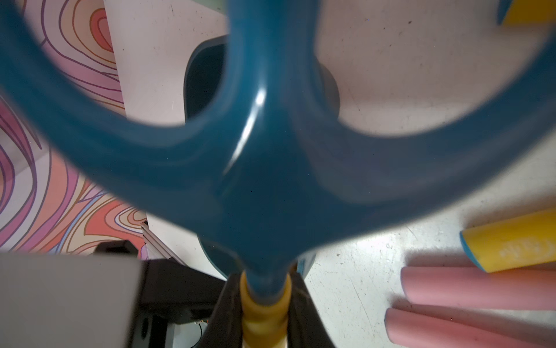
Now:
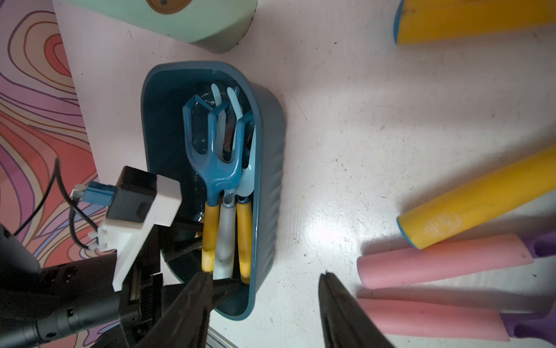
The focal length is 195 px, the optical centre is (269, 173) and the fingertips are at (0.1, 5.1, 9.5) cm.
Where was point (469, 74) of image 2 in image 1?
out of view
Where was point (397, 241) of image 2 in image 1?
[453, 257]
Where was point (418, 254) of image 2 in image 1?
[483, 277]
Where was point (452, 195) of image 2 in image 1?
[544, 217]
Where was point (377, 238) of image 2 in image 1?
[428, 250]
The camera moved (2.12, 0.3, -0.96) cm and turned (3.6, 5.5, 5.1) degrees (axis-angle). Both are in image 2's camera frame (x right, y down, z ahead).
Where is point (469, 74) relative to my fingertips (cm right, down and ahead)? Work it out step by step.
Same point in image 1: out of view, so can't triangulate
Depth ≈ 12.4 cm
Right of the camera ≈ 12.8 cm
Down from the camera ≈ -5.9 cm
Offset = (right, down, depth) - fingertips = (12.8, -5.9, 12.4) - (0.1, 5.1, 9.5) = (12.7, -11.0, 2.9) cm
If I closed now, would that point be between the fingertips? no
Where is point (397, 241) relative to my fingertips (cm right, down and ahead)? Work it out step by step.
Same point in image 1: (453, 257)
Lens distortion: small
Corrected for the turn = (453, 257) rotated by (-3.6, -5.5, -5.1) degrees = (431, 249)
Parallax in x = 431 - 397 = 34 px
Pixels from centre = 431 - 269 = 162 px
Depth = (focal length * move right - pixels from centre * move ahead) / parallax = (195 * 2.12 - 162 * (-0.96)) / 34 = (413.4 - (-155.52)) / 34 = 568.92 / 34 = 16.7 cm
Right of the camera ≈ 11.0 cm
Down from the camera ≈ 5.4 cm
Offset = (right, down, depth) - fingertips = (11.0, 5.4, 16.7) - (0.1, 5.1, 9.5) = (10.9, 0.3, 7.2) cm
If I closed now, would that point be between the fingertips? no
